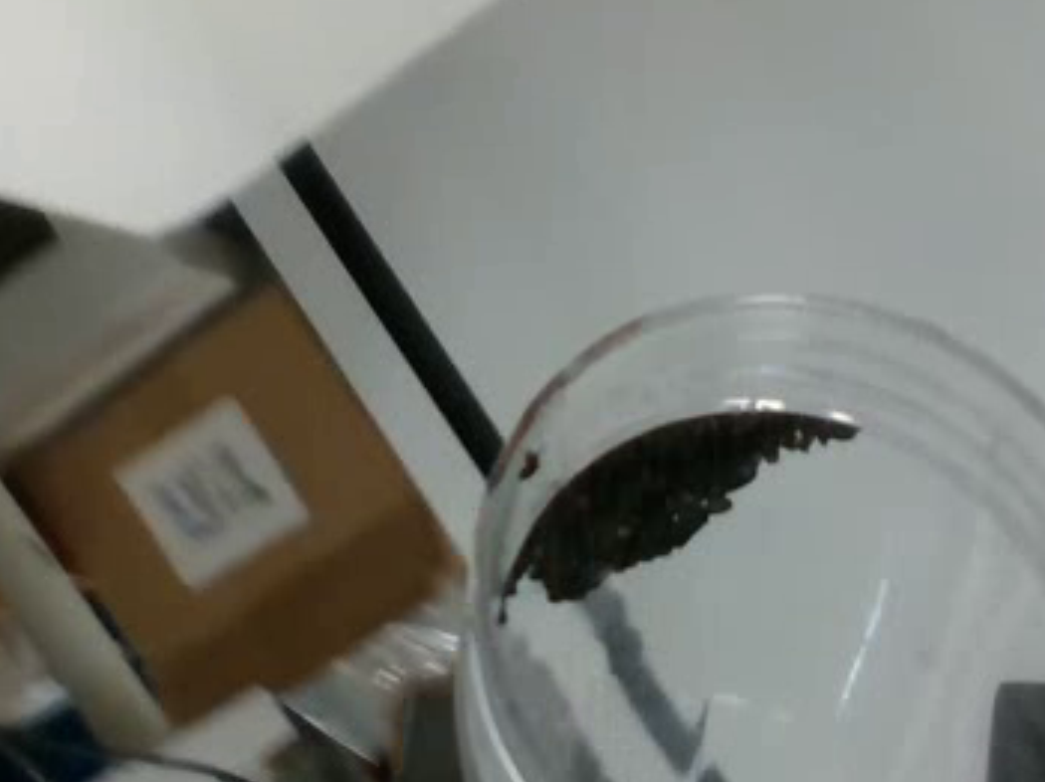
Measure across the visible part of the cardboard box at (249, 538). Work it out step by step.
True size ≈ 22.4 cm
Edge pixels: (139, 375), (330, 656)
Size in pixels = √((330 − 139)² + (656 − 375)²) = 340 px
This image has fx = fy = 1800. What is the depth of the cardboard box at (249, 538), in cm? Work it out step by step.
Depth = focal length × true size / size in pixels = 1800 × 22.4 / 340 = 118.6 cm
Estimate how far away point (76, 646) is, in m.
1.018
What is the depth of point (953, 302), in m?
0.963
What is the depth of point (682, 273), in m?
1.003
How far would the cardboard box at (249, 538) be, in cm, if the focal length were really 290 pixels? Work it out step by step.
Depth = focal length × true size / size in pixels = 290 × 22.4 / 340 = 19.1 cm
